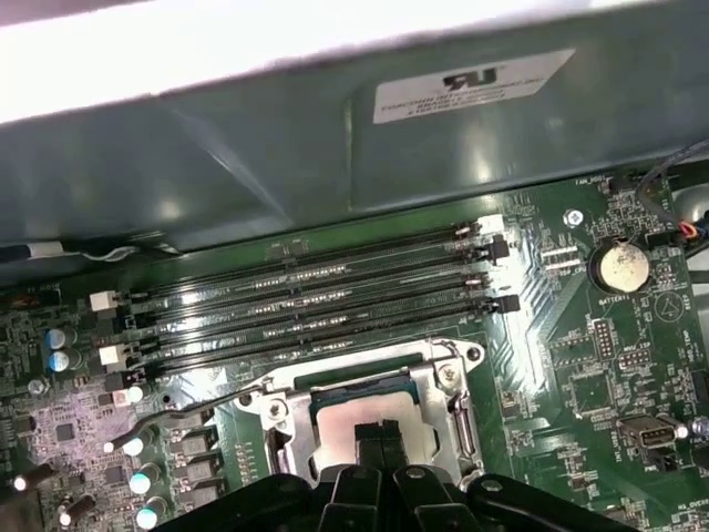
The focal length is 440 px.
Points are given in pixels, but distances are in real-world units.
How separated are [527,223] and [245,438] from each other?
14.5 centimetres

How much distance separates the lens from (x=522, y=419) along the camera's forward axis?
17.9cm

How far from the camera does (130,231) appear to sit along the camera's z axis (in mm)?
143

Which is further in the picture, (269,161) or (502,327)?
(502,327)

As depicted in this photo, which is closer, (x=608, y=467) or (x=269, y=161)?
(x=269, y=161)

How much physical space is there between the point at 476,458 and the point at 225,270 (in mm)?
125

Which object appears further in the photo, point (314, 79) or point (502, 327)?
point (502, 327)

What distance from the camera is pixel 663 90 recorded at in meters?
0.094

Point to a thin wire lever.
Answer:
(178, 416)

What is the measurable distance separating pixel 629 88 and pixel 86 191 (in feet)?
0.378

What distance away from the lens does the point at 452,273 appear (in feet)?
0.580

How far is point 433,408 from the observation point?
17.1 cm

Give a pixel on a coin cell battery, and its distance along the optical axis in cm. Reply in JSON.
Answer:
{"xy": [623, 267], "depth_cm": 17.5}

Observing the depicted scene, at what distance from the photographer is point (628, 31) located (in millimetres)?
64

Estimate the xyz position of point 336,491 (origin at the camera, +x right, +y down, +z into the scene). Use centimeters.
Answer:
(-0.4, 5.1, 10.0)

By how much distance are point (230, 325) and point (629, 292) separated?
6.34 inches

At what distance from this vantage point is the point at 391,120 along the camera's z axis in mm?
79

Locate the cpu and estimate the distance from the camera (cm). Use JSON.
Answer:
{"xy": [366, 409], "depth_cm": 17.0}

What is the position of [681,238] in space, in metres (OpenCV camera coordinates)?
(0.127, -0.012, 0.167)

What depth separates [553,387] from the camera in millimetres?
179
